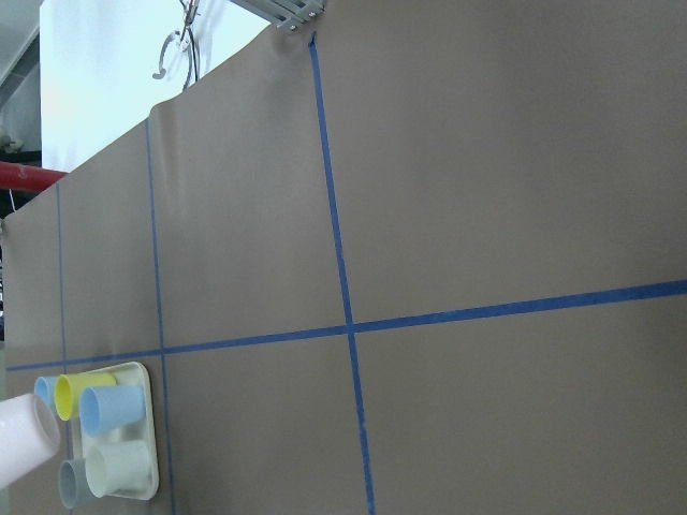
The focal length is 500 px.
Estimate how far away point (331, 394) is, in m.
0.569
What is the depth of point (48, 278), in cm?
114.9
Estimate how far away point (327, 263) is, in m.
0.579
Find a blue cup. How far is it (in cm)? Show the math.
Location: (108, 408)
Opposite edges: (79, 413), (145, 406)
Span in the image = √((145 - 79)² + (413 - 406)²) = 66 px
True span ≈ 10.7 cm
Depth = focal length × true span / span in the image = 500 × 10.7 / 66 = 81.1 cm
